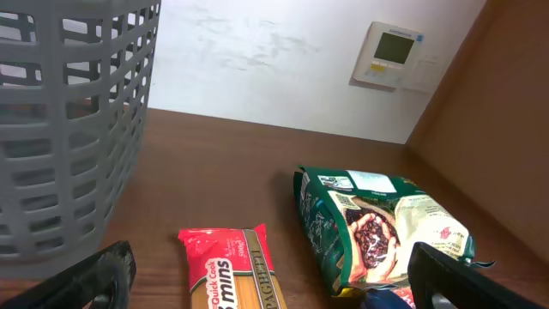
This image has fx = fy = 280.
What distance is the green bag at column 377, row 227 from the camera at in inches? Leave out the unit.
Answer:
11.7
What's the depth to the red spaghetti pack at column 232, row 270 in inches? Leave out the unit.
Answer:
9.7
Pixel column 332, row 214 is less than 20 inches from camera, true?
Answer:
yep
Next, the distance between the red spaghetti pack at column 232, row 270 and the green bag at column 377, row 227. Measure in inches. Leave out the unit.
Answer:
6.2
